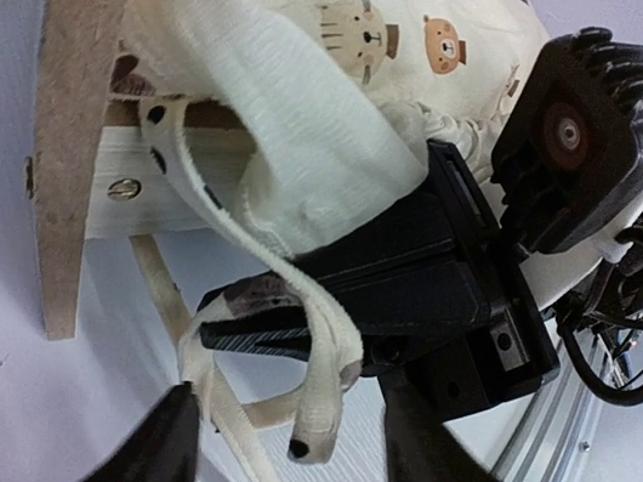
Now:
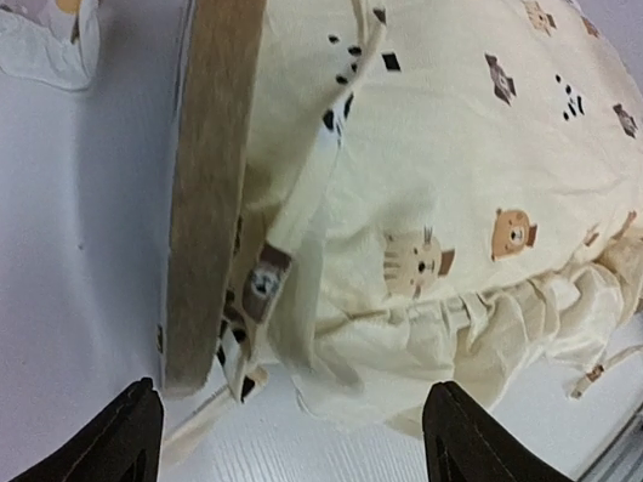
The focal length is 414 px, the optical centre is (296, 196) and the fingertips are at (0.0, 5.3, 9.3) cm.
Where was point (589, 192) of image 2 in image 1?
[502, 31]
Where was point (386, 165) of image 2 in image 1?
out of view
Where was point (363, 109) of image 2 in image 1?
out of view
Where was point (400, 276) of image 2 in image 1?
[346, 45]
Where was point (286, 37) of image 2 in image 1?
out of view
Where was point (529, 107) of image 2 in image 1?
out of view
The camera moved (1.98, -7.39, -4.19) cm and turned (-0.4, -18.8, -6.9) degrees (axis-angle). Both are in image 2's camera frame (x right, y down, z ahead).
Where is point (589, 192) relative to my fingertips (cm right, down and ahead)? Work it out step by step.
In image 1: (502, 31)
Lens distortion: too large to triangulate
Depth by eye ≈ 19.2 cm
Right of the camera ≈ 16.4 cm
Down from the camera ≈ -0.2 cm
From the fingertips = (right, down, depth) - fingertips = (16.4, -0.2, 19.2) - (0.0, 5.3, 9.3) = (16.4, -5.5, 9.9) cm
Between the fingers? no
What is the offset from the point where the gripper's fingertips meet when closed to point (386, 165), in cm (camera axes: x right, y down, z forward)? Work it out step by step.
In image 1: out of view, so can't triangulate
Depth by eye ≈ 15.7 cm
Right of the camera = (x - centre x) × depth / focal length = (386 - 296) × 15.7 / 414 = 3.4 cm
Down from the camera = (y - centre y) × depth / focal length = (165 - 196) × 15.7 / 414 = -1.2 cm
From the fingertips = (right, down, depth) - fingertips = (3.4, -1.2, 15.7) - (0.0, 5.3, 9.3) = (3.4, -6.5, 6.4) cm
Between the fingers? no
